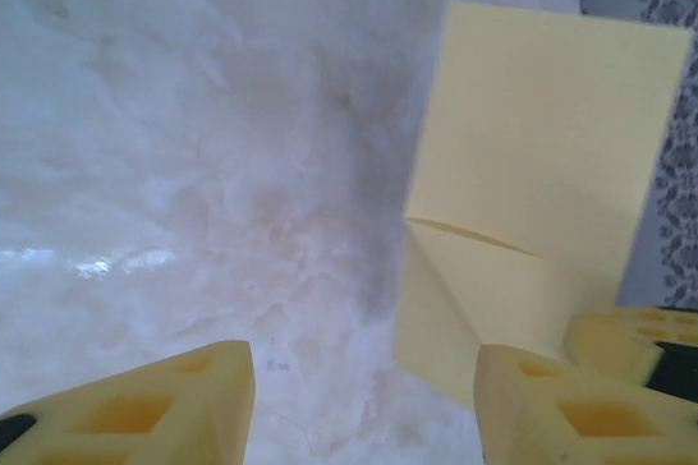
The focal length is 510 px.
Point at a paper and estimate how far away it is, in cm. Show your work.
Pixel: (550, 105)
Edges: (412, 183), (634, 231)
Apparent size = sqrt((634 - 412)^2 + (231 - 183)^2) = 227 px
Real size ≈ 8.7 cm
Depth = focal length * real size / apparent size = 510 * 8.7 / 227 = 19.5 cm
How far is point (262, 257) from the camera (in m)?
0.25
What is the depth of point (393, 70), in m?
0.34
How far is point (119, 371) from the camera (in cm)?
20.1
